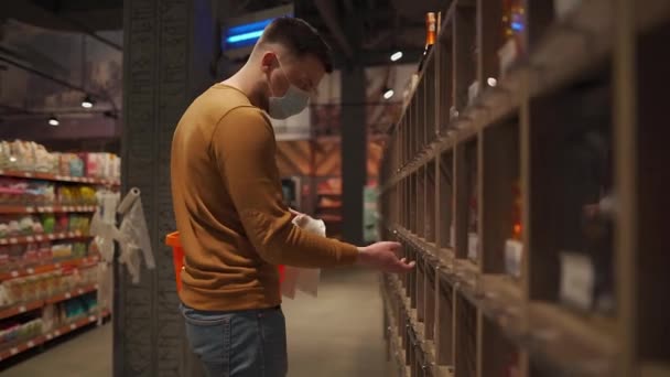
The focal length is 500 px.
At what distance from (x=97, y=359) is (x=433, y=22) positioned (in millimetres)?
4075

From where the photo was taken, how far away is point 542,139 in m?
0.76

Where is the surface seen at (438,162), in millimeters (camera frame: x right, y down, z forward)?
(325, -82, 1587)

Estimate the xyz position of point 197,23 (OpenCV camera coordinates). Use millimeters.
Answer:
(-980, -1177, 3592)

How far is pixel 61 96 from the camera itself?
462 inches

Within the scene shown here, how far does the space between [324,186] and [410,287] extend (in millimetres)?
12980

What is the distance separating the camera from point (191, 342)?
63.2 inches

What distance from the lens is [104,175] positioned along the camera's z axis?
616 centimetres

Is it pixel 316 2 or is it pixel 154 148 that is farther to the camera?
pixel 316 2

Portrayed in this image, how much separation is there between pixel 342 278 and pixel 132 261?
19.3 ft

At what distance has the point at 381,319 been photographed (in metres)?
6.00

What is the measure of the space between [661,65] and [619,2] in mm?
78

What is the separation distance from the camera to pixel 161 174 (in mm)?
3549

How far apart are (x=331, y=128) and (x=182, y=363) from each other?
1082 centimetres

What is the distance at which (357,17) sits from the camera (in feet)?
34.1

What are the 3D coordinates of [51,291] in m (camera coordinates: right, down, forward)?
(-2.79, 1.01, 4.94)

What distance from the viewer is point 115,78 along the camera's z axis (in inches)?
421

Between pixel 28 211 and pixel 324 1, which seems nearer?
pixel 28 211

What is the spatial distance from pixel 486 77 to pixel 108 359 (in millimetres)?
4516

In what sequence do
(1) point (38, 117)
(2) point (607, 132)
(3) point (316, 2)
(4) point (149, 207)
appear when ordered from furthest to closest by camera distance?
(1) point (38, 117) > (3) point (316, 2) > (4) point (149, 207) > (2) point (607, 132)

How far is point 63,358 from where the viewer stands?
15.0 feet

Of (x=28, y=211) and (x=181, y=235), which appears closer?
(x=181, y=235)

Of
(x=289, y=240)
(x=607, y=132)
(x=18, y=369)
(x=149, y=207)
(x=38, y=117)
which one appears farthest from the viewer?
(x=38, y=117)
